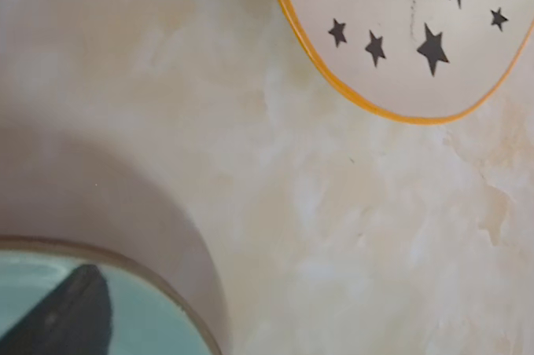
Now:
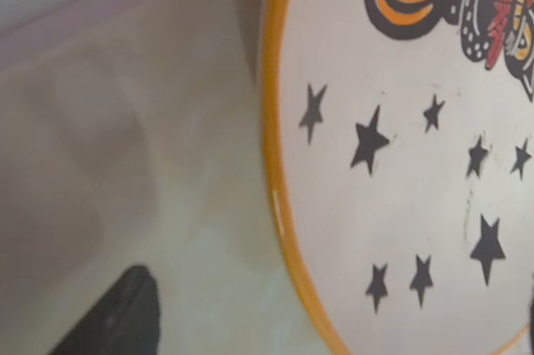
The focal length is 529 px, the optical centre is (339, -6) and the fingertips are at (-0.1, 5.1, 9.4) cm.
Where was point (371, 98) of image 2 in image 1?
out of view
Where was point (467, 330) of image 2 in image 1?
[416, 96]
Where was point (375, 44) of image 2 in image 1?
out of view
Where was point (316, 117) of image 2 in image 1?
out of view
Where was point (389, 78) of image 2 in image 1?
out of view
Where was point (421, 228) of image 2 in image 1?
[372, 13]
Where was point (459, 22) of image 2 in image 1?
out of view
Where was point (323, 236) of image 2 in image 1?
out of view
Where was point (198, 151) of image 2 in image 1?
out of view
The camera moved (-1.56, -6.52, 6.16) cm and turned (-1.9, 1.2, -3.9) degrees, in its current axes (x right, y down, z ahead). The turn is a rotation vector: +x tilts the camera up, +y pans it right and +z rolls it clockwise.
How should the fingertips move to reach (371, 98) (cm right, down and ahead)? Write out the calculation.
Same point in image 1: out of view, so can't triangulate
Estimated depth ≈ 13.6 cm
Right of the camera ≈ 0.8 cm
Down from the camera ≈ 2.5 cm
Offset = (right, down, depth) - fingertips = (0.8, 2.5, 13.6) - (-0.1, 5.1, 9.4) = (0.9, -2.6, 4.2) cm
If I closed now, would that point be between the fingertips? no
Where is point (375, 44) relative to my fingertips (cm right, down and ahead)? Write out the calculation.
Same point in image 1: out of view, so can't triangulate
Estimated depth ≈ 13.3 cm
Right of the camera = (x - centre x) × depth / focal length = (375 - 339) × 13.3 / 529 = 0.9 cm
Down from the camera = (y - centre y) × depth / focal length = (44 - (-6)) × 13.3 / 529 = 1.3 cm
Offset = (right, down, depth) - fingertips = (0.9, 1.3, 13.3) - (-0.1, 5.1, 9.4) = (1.0, -3.8, 3.9) cm
If I closed now, would that point be between the fingertips? no
